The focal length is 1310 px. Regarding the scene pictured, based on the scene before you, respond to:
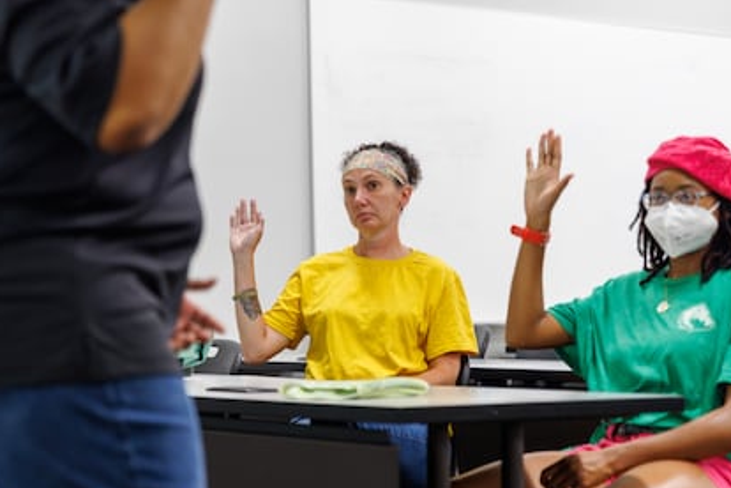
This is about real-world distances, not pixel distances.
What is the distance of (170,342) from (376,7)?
4390 millimetres

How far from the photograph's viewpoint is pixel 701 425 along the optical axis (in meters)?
2.21

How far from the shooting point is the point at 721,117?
6085mm

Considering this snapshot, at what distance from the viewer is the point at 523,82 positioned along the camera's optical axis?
5.57m

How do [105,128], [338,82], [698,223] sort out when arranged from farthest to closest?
[338,82], [698,223], [105,128]

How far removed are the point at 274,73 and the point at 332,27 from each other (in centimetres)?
31

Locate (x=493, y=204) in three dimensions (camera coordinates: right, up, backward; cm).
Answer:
(53, 16, -541)

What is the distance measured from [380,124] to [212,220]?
2.61 feet

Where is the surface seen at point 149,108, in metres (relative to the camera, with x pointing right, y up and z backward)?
(-0.14, 0.09, -0.87)

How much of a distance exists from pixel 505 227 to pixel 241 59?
1.31 m

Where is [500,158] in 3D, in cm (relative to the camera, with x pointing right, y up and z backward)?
(56, 36, -546)

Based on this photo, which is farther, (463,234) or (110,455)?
(463,234)

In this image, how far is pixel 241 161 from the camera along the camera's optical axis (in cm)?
499

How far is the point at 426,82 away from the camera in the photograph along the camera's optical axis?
534cm

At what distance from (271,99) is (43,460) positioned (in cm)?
421

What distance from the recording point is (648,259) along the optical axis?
102 inches

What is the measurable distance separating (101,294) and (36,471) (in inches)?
5.0

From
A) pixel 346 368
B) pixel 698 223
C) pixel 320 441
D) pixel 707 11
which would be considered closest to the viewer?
pixel 320 441

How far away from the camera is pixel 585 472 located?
2.15 m

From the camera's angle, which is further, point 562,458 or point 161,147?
point 562,458

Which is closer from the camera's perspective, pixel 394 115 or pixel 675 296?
pixel 675 296

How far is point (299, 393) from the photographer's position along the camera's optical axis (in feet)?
6.92

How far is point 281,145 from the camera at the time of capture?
5046 mm
